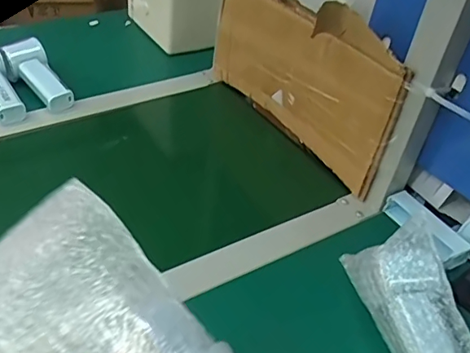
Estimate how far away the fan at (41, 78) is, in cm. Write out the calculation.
Endpoints: (12, 43), (57, 112)
Physical size ~ 12.4 cm
Size in pixels = sqrt((57 - 12)**2 + (112 - 43)**2) = 82 px
Focal length ~ 510 px
Depth = focal length * physical size / size in pixels = 510 * 12.4 / 82 = 77.1 cm
